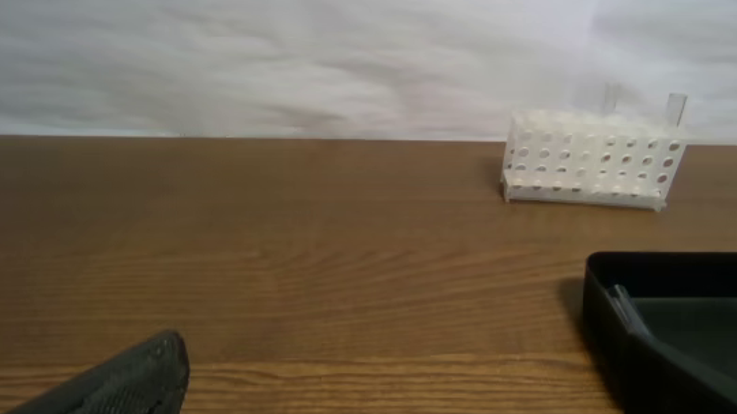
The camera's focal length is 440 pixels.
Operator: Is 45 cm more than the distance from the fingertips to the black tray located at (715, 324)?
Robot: yes
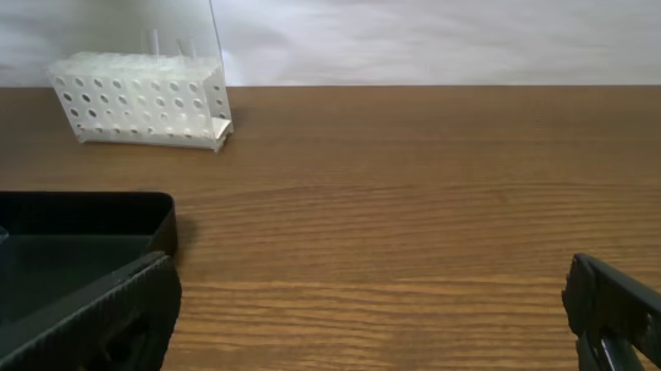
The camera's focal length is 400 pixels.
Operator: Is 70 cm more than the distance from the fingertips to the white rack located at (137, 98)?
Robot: yes
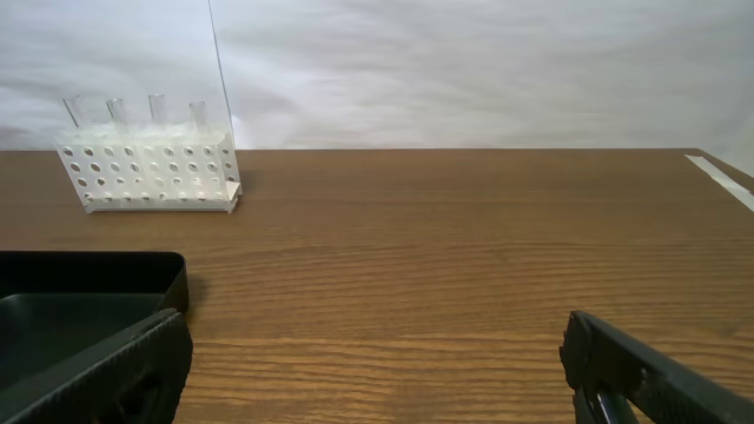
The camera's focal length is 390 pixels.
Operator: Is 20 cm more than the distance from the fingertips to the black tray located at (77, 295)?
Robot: no
